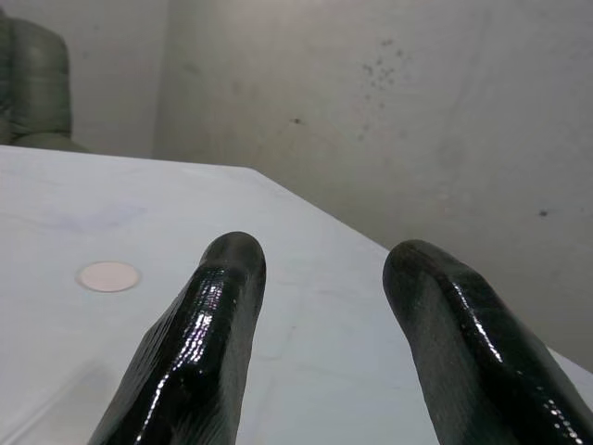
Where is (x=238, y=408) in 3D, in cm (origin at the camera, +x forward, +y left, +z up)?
(7.4, 1.2, -3.6)

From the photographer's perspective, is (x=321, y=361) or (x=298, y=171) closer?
(x=321, y=361)

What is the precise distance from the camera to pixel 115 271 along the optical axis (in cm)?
36.7

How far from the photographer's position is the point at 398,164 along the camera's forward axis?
0.771 m

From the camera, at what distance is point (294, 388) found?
0.957ft

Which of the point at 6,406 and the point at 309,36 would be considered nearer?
the point at 6,406

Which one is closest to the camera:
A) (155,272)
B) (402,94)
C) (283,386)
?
(283,386)

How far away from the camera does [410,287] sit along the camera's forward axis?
0.089m

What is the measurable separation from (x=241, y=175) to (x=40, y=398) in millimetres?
630

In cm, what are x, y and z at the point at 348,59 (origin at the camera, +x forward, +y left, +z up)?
(82.9, -10.4, 35.7)

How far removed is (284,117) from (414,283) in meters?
0.922

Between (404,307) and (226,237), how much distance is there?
48mm

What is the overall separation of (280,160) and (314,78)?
8.57 inches

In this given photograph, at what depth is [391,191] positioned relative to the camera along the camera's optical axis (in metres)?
0.782

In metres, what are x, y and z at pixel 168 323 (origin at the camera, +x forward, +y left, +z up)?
(0.064, 0.022, -0.017)

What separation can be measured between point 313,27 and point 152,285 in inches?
29.96

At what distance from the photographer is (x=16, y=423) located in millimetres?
211

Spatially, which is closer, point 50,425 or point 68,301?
point 50,425

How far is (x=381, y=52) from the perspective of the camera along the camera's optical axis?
31.03 inches

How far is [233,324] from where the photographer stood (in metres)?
0.065

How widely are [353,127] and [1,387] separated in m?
0.732

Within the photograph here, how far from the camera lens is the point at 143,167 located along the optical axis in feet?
2.698

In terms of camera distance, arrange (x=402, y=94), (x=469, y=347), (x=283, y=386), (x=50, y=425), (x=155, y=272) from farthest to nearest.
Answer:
1. (x=402, y=94)
2. (x=155, y=272)
3. (x=283, y=386)
4. (x=50, y=425)
5. (x=469, y=347)
